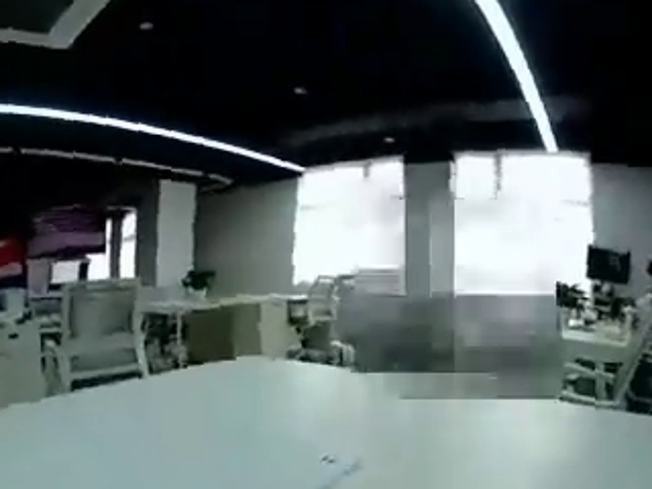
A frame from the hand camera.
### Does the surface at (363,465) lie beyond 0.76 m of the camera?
No

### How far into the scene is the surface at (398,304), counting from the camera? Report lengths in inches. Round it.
85 in or so.

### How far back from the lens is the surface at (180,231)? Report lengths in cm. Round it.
Around 627 cm.

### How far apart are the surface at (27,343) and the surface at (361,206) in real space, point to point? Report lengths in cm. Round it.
Close to 406 cm.

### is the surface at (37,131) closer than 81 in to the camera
No

